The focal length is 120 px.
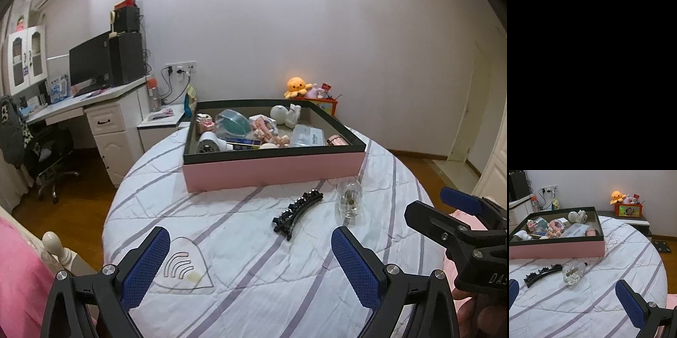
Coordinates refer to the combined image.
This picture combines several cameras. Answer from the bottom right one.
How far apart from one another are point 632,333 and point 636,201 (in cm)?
145.6

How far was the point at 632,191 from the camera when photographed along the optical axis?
1.271 meters

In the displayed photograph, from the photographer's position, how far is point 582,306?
0.184m

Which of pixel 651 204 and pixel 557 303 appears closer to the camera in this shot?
pixel 557 303

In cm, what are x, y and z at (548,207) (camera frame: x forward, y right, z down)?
(144.8, -60.5, -65.5)

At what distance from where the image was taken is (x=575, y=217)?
0.410 m

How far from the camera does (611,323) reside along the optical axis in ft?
0.523

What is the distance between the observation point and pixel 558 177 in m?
1.193

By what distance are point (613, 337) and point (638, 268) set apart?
16.1 cm

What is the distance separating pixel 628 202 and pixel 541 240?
1.223m

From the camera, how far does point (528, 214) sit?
124.7cm

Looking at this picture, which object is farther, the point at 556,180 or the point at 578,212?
the point at 556,180

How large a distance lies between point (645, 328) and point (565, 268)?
20.1cm

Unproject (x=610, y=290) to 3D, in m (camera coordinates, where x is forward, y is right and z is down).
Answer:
(0.211, 0.035, 0.068)

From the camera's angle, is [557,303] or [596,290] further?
[596,290]

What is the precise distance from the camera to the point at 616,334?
14.4 cm

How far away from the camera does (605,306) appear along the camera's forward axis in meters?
0.184

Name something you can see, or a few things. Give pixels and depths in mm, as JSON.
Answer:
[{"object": "black hair clip", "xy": [542, 273], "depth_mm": 234}, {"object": "toy box", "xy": [628, 209], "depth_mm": 1220}]
